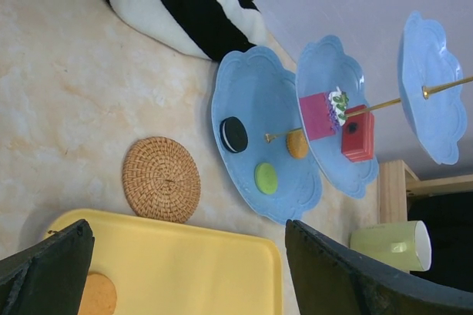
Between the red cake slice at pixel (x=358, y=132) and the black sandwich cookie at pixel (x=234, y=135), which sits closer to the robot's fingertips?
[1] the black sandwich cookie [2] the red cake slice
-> 1
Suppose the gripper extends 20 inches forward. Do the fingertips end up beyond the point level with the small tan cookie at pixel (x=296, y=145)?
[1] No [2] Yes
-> 2
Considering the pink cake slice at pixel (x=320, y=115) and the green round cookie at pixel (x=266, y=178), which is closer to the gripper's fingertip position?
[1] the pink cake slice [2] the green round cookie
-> 1
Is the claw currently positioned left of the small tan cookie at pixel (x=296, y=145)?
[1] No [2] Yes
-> 2
